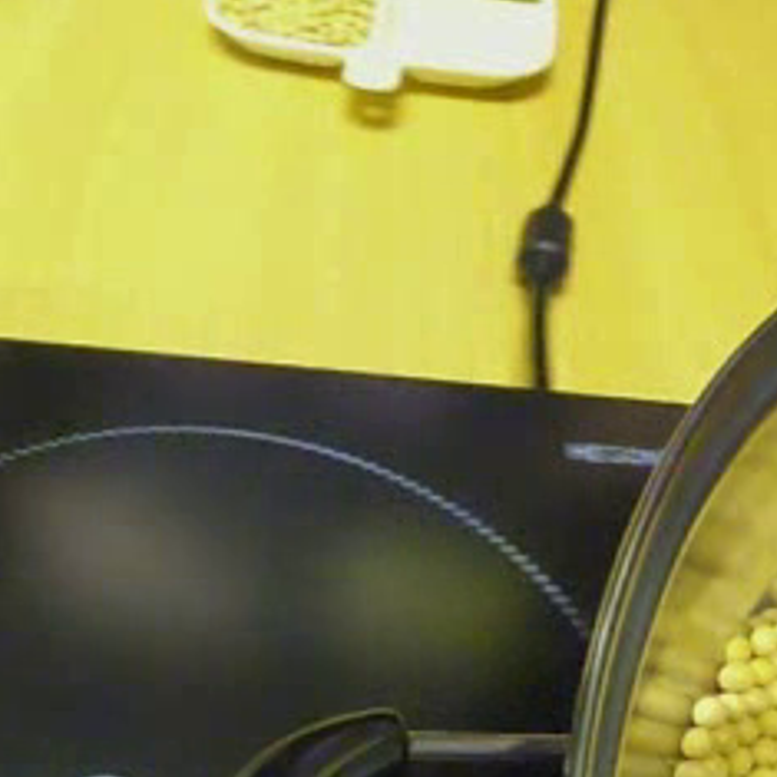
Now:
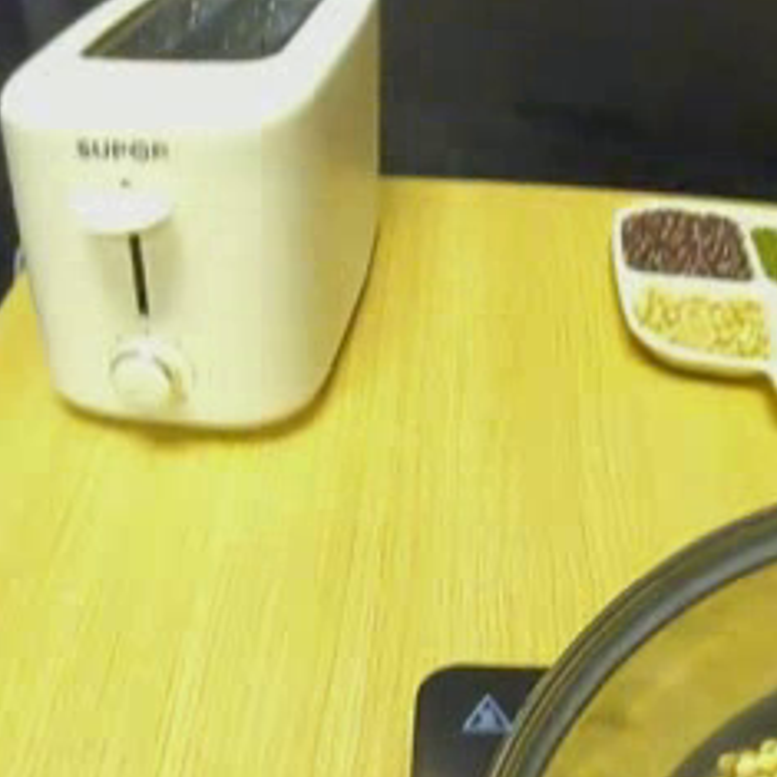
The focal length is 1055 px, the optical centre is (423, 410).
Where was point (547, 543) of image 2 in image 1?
[28, 217]
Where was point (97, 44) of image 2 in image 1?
out of view
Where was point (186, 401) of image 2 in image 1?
out of view
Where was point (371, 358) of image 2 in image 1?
out of view
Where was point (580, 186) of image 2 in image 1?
out of view
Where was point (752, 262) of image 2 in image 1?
out of view
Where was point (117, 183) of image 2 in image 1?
out of view
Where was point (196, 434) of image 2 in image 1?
out of view
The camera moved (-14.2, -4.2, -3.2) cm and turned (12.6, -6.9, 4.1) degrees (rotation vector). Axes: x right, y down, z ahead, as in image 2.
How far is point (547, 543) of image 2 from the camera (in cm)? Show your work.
Match in image 1: (28, 217)
Lens distortion: too large to triangulate
Depth ≈ 37.9 cm
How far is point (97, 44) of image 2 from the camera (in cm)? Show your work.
Match in image 1: out of view, so can't triangulate
Depth ≈ 38.2 cm
